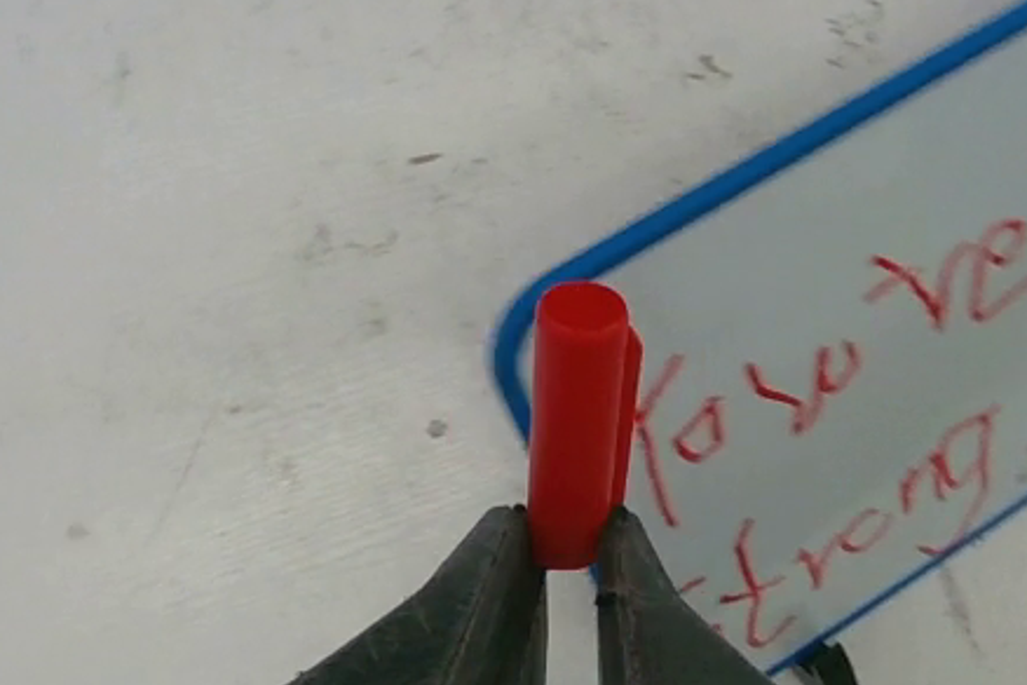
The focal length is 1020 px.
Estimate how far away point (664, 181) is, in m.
0.418
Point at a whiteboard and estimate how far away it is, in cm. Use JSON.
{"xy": [955, 285], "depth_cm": 28.0}
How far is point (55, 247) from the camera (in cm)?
39.1
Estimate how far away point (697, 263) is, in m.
0.230
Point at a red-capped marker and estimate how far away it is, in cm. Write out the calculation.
Position in the image: (582, 334)
Edge pixels: (533, 424), (624, 427)
Size in the image = √((624 - 533)² + (427 - 424)²) = 91 px
True size ≈ 1.1 cm
Depth = focal length × true size / size in the image = 1020 × 1.1 / 91 = 12.3 cm
